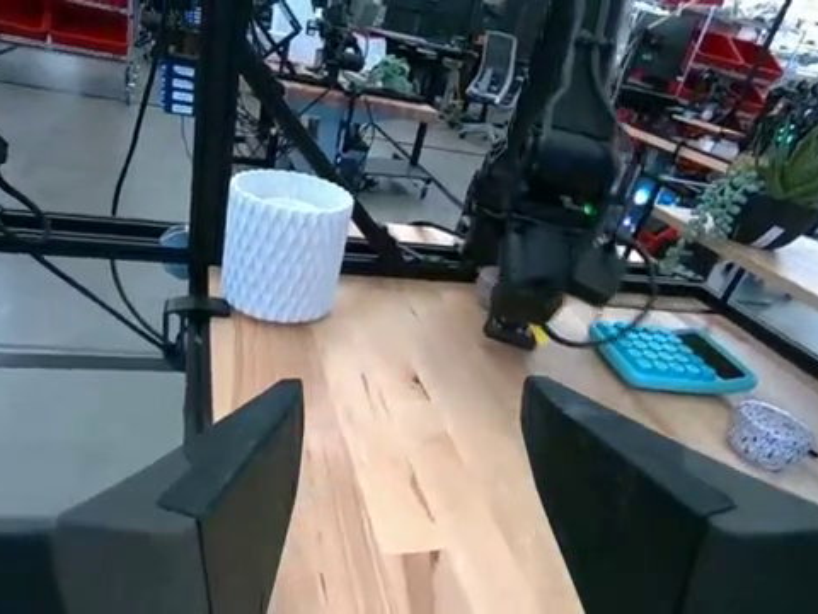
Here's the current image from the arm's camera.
Planning a pinch grasp on the black pot: how wide is it, in cm? Answer in JSON.
Answer:
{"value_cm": 7.1}
I want to know how far the black pot is from the camera. I need it in cm. Answer in JSON.
Answer:
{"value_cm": 57.7}
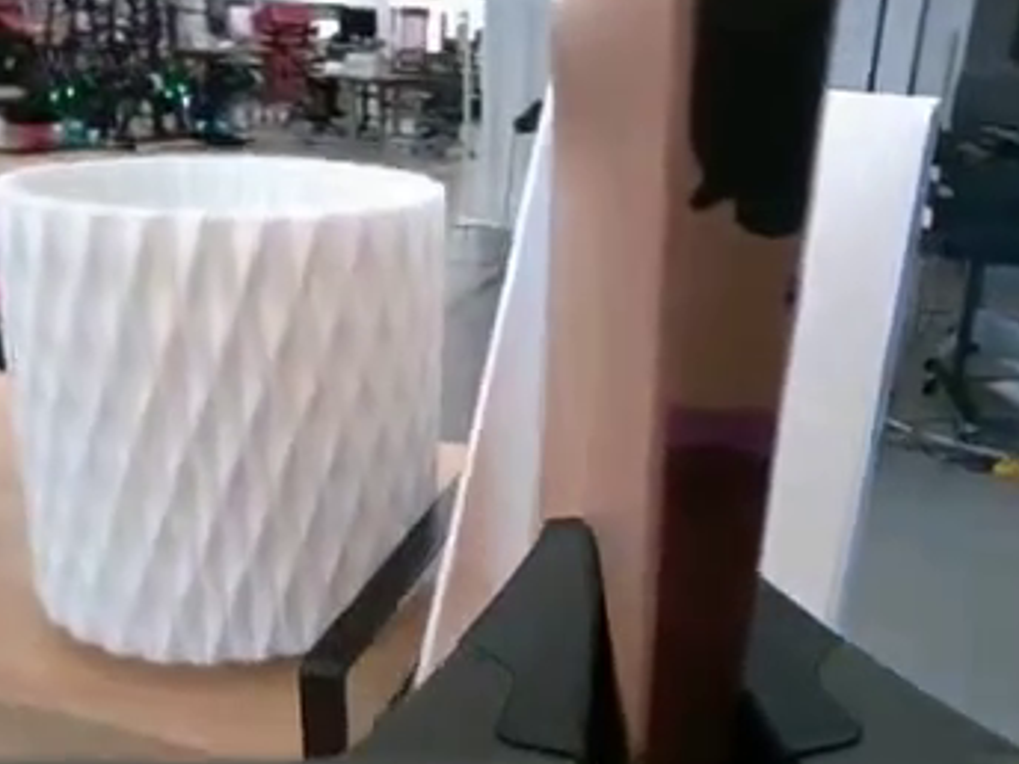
Planning a pinch grasp on the white ribbed pot: how wide is it, in cm? Answer in JSON.
Answer:
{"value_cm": 10.1}
I want to know how far the white ribbed pot is from the camera. I need it in cm. Answer in JSON.
Answer:
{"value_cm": 20.2}
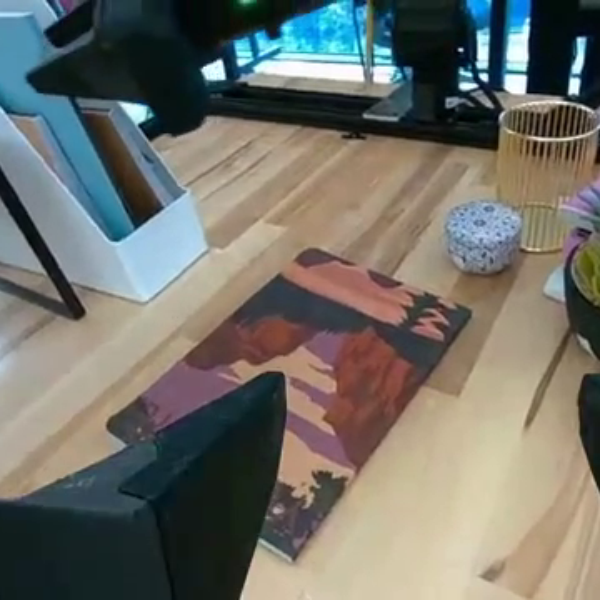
Planning a pinch grasp on the small speckled pot: how wide is it, in cm? Answer in JSON.
Answer:
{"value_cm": 6.0}
I want to know how far the small speckled pot is from the camera. I need it in cm. Answer in JSON.
Answer:
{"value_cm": 45.1}
